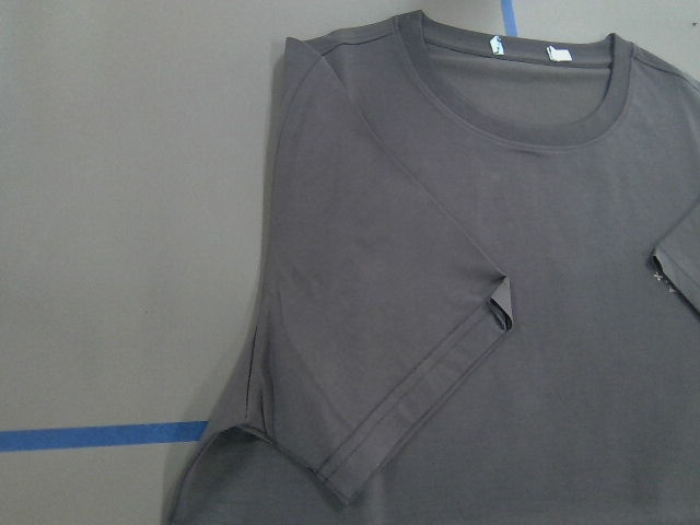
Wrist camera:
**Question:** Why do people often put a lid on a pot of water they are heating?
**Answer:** The lid keeps heat in, so the water boils sooner.

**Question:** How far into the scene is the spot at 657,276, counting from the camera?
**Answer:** 35.9cm.

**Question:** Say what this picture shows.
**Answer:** A dark grey short-sleeved T-shirt is laid out on a flat, pale surface marked with strips of tape.

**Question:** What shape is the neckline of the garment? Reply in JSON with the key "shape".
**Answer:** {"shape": "round"}

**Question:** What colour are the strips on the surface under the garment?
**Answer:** They are blue.

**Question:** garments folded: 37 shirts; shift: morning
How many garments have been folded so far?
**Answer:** 37 shirts have been folded so far.

